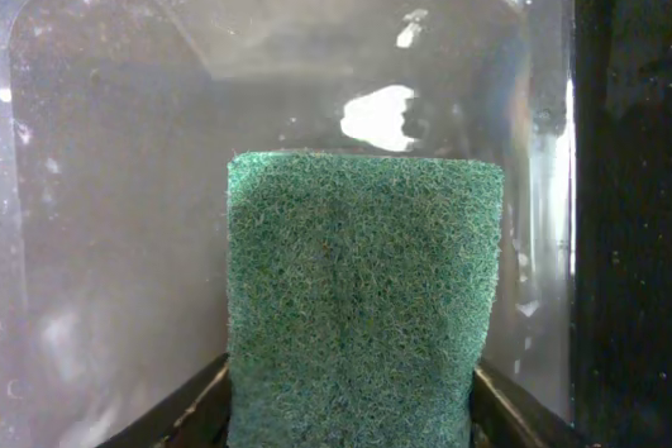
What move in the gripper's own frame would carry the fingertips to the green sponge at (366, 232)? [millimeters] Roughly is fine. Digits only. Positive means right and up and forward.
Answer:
[4, 36, 1]
